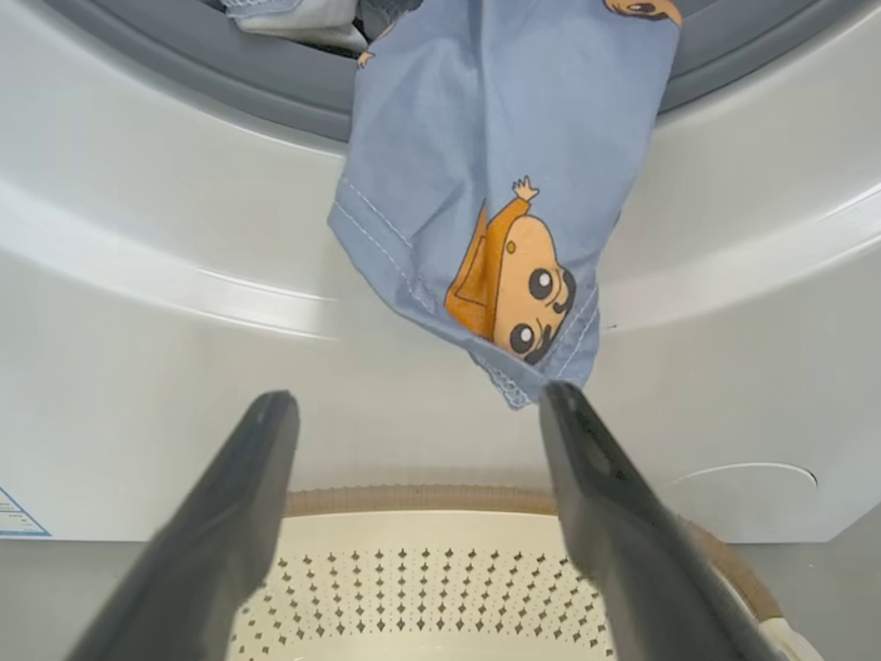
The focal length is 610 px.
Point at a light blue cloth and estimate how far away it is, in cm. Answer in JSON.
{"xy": [513, 74], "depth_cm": 16.0}
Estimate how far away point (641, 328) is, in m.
0.237
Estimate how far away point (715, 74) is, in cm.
17.8
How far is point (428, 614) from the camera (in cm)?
35.0
